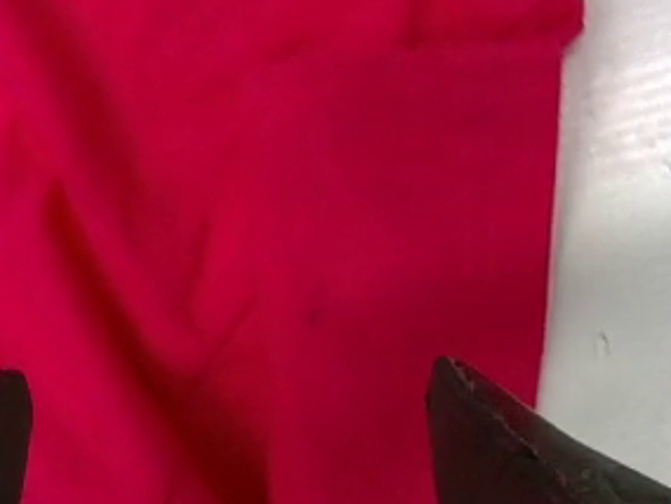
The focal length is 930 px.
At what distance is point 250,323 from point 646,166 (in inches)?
4.21

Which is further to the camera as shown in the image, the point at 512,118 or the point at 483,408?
the point at 512,118

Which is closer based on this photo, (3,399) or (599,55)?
(3,399)

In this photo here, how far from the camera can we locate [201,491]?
242 mm

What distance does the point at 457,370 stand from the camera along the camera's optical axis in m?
0.14

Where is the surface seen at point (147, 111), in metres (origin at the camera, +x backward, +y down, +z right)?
(-0.257, -0.039, -0.053)

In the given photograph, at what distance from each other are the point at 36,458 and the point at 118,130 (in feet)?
0.32

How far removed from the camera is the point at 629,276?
230 mm

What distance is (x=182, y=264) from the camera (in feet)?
0.84

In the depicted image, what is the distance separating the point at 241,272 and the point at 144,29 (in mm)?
73

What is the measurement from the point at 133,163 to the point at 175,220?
2.0 centimetres

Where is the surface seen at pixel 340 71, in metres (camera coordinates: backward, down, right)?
(-0.243, -0.047, 0.001)

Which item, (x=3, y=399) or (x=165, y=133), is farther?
(x=165, y=133)

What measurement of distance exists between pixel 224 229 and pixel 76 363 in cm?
5.8

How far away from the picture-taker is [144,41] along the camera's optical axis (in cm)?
25.7

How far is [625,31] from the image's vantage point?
22.8 centimetres

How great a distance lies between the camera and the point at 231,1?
250 mm

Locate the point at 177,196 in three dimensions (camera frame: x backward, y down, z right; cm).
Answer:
(-25.6, -1.5, -4.4)

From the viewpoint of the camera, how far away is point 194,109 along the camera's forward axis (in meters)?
0.25

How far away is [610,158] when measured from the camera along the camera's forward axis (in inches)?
9.05
